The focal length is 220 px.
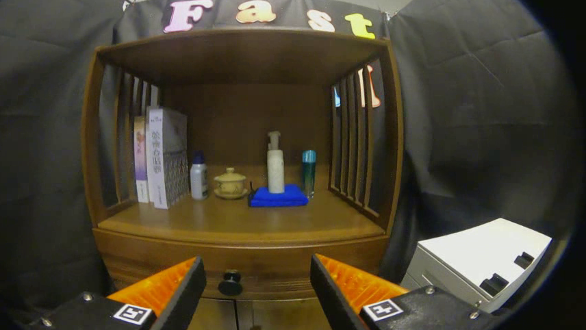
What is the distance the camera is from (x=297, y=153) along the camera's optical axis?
2.192 ft

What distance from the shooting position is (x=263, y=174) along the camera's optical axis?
660mm

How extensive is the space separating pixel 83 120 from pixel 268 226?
1.312ft

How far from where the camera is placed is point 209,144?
0.625 meters

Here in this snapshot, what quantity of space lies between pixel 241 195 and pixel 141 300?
1.598ft

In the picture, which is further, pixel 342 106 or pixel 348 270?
pixel 342 106

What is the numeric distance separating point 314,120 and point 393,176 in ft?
1.224

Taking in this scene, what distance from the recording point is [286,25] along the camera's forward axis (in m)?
1.047

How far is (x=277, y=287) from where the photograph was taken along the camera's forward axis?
1.066ft

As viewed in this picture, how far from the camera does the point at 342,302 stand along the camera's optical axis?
3.32 inches

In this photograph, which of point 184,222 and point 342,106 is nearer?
point 184,222

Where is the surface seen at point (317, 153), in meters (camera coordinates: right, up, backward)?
(0.076, 0.041, -0.676)

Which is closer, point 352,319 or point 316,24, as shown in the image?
point 352,319

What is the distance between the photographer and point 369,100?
1.392ft

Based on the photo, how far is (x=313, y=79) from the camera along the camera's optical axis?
567 mm

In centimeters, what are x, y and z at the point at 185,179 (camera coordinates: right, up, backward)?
(-28.9, -4.7, -56.0)

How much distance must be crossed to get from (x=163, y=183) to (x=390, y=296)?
46.6cm
